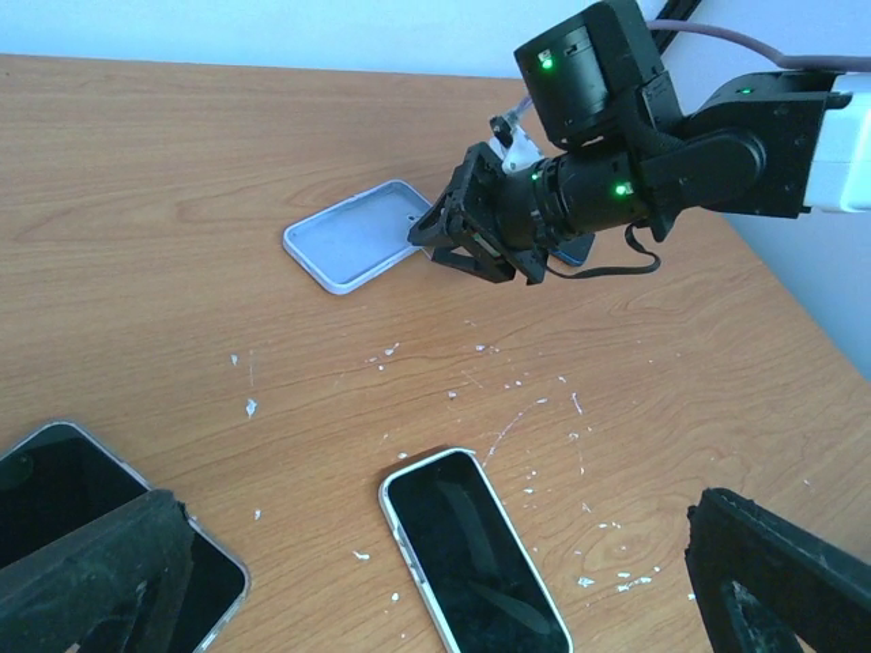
What's the z-distance of the phone @ column 470, row 543 from the camera?
A) 344 mm
B) 195 mm
Answer: A
To point the jaws dead-on at the phone @ column 470, row 543, how much should they move horizontally and vertically in the gripper's own frame?
A) 22 mm right; 199 mm down
B) 22 mm left; 199 mm down
C) 22 mm right; 199 mm up
D) 22 mm left; 199 mm up
Answer: A
